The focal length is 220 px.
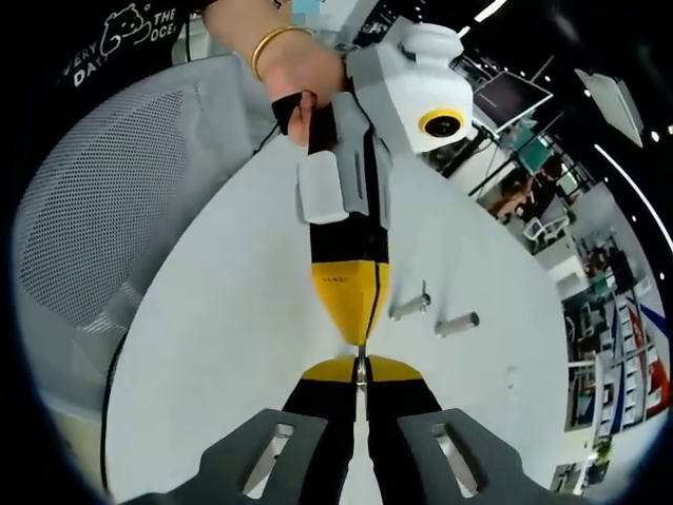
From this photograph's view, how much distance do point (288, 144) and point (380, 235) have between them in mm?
299

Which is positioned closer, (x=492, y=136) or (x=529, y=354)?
(x=529, y=354)

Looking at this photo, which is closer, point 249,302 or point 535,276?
point 249,302

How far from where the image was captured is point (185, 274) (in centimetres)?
19.5

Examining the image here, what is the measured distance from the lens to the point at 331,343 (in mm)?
222

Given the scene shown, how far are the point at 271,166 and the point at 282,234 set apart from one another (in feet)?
0.401

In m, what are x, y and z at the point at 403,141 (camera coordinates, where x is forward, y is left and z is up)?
(0.128, -0.042, 0.072)

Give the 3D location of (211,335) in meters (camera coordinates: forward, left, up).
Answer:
(0.180, 0.122, -0.079)

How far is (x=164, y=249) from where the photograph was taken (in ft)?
0.732

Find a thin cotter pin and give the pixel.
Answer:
[360,357]

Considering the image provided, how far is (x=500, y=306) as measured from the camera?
1.189 feet

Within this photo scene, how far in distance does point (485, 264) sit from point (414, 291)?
24.4cm

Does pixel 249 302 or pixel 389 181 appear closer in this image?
pixel 249 302

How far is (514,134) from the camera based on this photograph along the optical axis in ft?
4.163

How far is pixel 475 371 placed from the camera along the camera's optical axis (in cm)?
26.5

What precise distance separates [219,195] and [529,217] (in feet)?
8.257

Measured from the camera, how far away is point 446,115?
3.74 inches

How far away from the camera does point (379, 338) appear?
0.242 metres
